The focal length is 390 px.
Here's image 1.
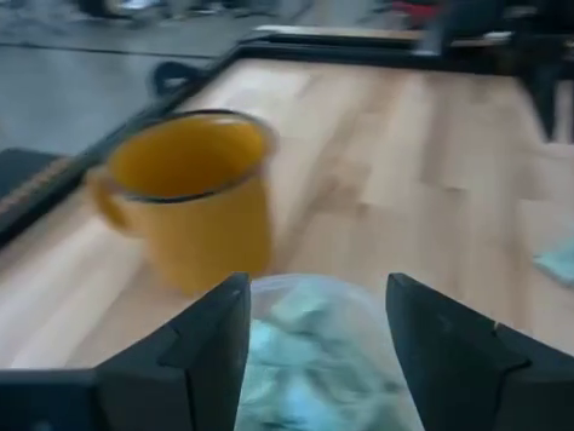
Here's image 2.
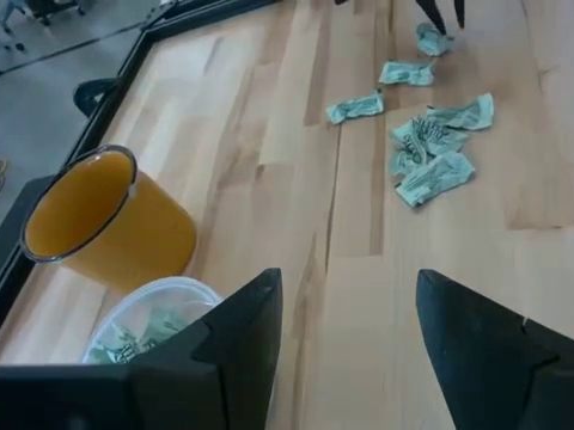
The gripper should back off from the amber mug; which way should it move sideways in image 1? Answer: Right
